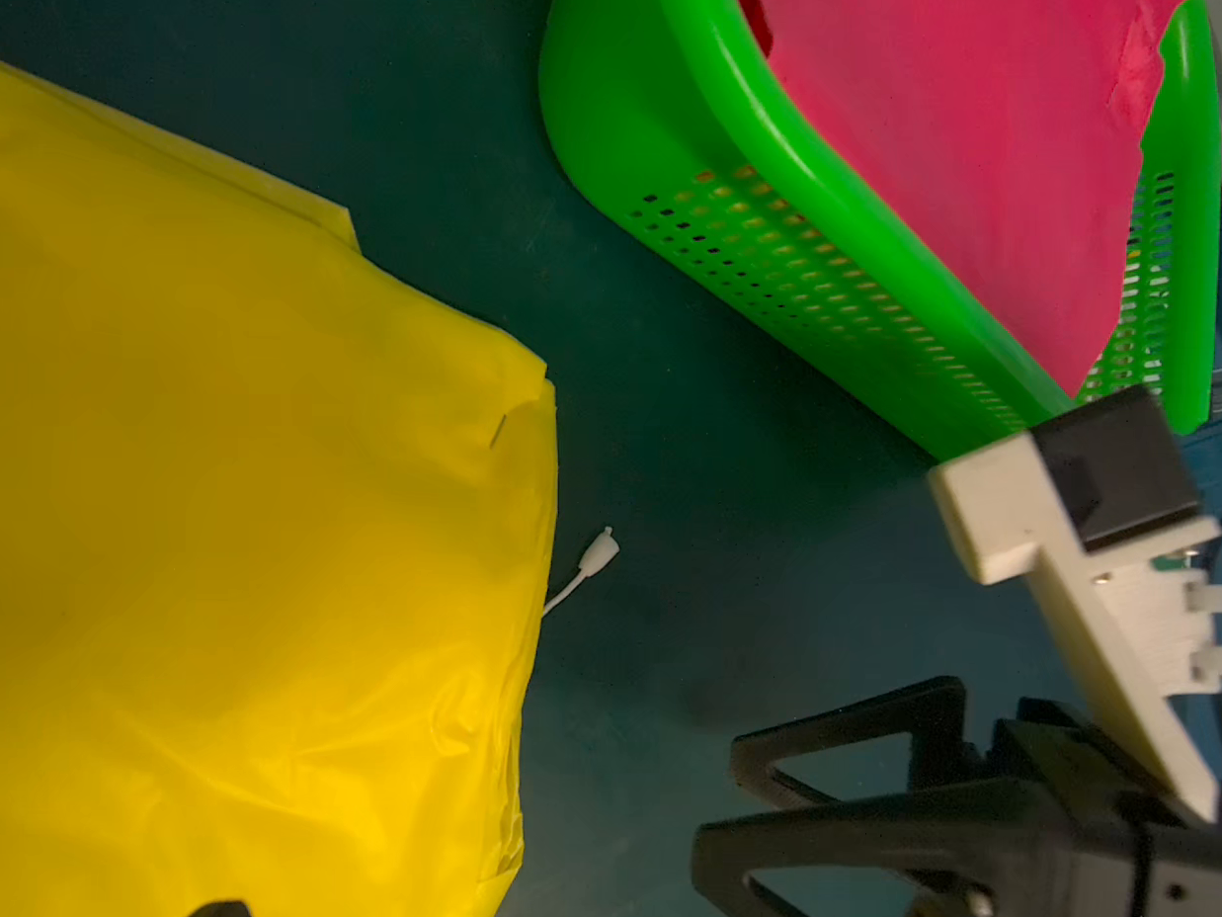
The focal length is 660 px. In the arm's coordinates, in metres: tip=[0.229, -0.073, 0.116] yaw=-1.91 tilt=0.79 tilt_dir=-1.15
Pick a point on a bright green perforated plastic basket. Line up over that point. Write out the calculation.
Bright green perforated plastic basket: at (686, 145)
Going straight down, the gripper lands at: (374, 726)
Error right in the picture ~ 0.064 m
Error up in the picture ~ 0.141 m
Picture right, in the arm's axes = (cos(yaw), sin(yaw)) = (cos(-1.91), sin(-1.91)) = (-0.333, -0.943)
Picture up, in the arm's axes = (-sin(yaw), cos(yaw)) = (0.943, -0.333)
Move = error right * picture right + error up * picture up = 0.064 * (-0.333, -0.943) + 0.141 * (0.943, -0.333) = (0.112, -0.107) m
Target = tip + move = (0.229, -0.073) + (0.112, -0.107) = (0.341, -0.180) m
Distance to move = sqrt(0.112**2 + (-0.107)**2) = 0.155 m
Lined up already (within 0.02 m)? 0.155 >= 0.02, so no
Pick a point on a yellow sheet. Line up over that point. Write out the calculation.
Yellow sheet: at (99, 491)
Going straight down, the gripper lands at: (374, 726)
Error right in the picture ~ -0.058 m
Error up in the picture ~ 0.056 m
Picture right, in the arm's axes = (cos(yaw), sin(yaw)) = (cos(-1.91), sin(-1.91)) = (-0.333, -0.943)
Picture up, in the arm's axes = (-sin(yaw), cos(yaw)) = (0.943, -0.333)
Move = error right * picture right + error up * picture up = -0.058 * (-0.333, -0.943) + 0.056 * (0.943, -0.333) = (0.072, 0.036) m
Target = tip + move = (0.229, -0.073) + (0.072, 0.036) = (0.301, -0.037) m
Distance to move = sqrt(0.072**2 + 0.036**2) = 0.080 m
Lined up already (within 0.02 m)? 0.080 >= 0.02, so no
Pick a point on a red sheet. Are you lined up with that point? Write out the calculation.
Red sheet: at (968, 14)
Going straight down, the gripper lands at: (374, 726)
Error right in the picture ~ 0.174 m
Error up in the picture ~ 0.210 m
Picture right, in the arm's axes = (cos(yaw), sin(yaw)) = (cos(-1.91), sin(-1.91)) = (-0.333, -0.943)
Picture up, in the arm's axes = (-sin(yaw), cos(yaw)) = (0.943, -0.333)
Move = error right * picture right + error up * picture up = 0.174 * (-0.333, -0.943) + 0.210 * (0.943, -0.333) = (0.140, -0.234) m
Target = tip + move = (0.229, -0.073) + (0.140, -0.234) = (0.369, -0.307) m
Distance to move = sqrt(0.140**2 + (-0.234)**2) = 0.273 m
Lined up (within 0.02 m)? 0.273 >= 0.02, so no
